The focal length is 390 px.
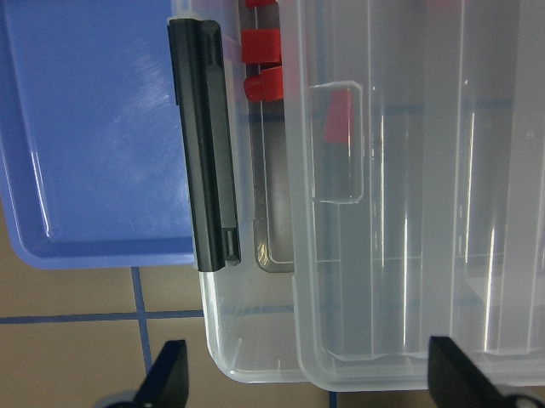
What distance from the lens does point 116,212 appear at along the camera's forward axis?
1.533 feet

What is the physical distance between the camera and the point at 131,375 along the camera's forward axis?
1.718 feet

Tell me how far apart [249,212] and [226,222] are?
6.28 inches

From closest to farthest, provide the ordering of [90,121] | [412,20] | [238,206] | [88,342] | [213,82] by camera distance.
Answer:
[213,82], [238,206], [412,20], [90,121], [88,342]

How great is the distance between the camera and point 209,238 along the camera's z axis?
0.945 feet

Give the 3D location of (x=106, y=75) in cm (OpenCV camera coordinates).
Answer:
(-18.4, -14.3, 43.1)

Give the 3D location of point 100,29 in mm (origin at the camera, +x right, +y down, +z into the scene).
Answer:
(-185, -189, 421)

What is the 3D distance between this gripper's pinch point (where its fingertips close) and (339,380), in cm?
17.5

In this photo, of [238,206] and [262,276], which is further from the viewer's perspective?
[262,276]

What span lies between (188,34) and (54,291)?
0.394 meters

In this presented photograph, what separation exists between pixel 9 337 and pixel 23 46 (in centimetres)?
36.5

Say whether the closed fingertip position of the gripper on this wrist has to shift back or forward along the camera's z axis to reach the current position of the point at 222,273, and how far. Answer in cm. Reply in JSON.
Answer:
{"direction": "forward", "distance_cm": 15.2}

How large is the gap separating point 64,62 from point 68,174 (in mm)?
124

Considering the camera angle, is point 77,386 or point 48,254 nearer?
point 48,254

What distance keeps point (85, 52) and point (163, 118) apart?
0.353ft

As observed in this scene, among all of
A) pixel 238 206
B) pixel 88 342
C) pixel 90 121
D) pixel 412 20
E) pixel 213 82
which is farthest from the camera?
pixel 88 342

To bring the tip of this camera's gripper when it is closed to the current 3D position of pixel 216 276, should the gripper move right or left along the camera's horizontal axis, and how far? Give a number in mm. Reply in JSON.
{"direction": "left", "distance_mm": 57}

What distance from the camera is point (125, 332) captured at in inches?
20.02

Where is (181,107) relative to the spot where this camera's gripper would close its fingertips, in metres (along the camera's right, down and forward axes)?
(-0.075, -0.124, 0.107)

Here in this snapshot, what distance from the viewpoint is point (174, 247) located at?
46.0 centimetres

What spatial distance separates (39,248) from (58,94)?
179mm

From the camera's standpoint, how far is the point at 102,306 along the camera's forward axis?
500 mm

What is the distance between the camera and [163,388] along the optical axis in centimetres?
11.5

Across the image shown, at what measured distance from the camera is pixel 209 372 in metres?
0.519

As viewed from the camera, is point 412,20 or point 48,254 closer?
point 412,20

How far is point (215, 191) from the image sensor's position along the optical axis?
282 millimetres

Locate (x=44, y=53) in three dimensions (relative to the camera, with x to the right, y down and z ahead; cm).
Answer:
(-25.0, -16.6, 42.8)
